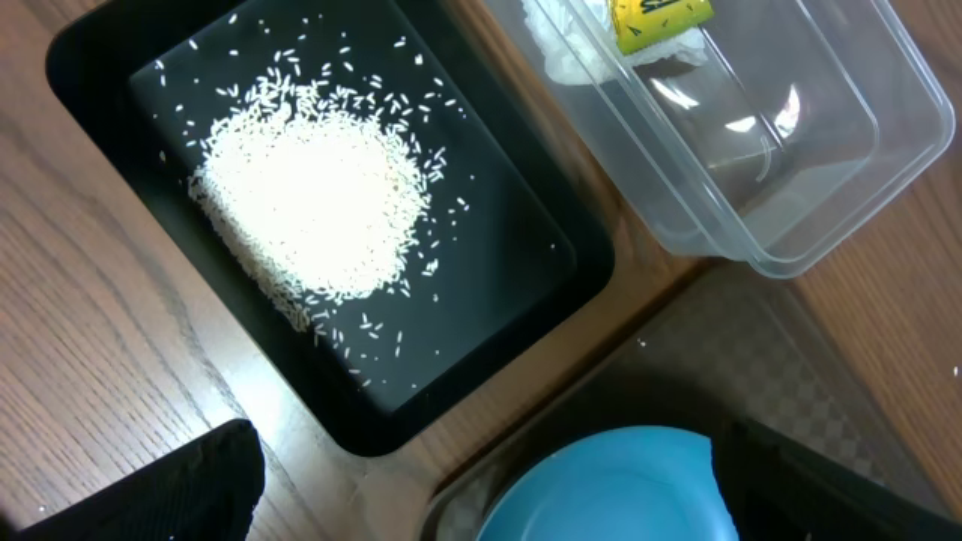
| the yellow-green wrapper at pixel column 650, row 21 approach-axis distance ahead of gripper | 24.2 cm |
| the black tray at pixel column 529, row 260 along-axis offset from the fingertips | 21.0 cm |
| the black tray at pixel column 529, row 260 lateral offset from the jaws | Right by 2.9 cm |
| finger alignment to the yellow-green wrapper at pixel column 650, row 21 | Right by 9.5 cm, then up by 7.9 cm |
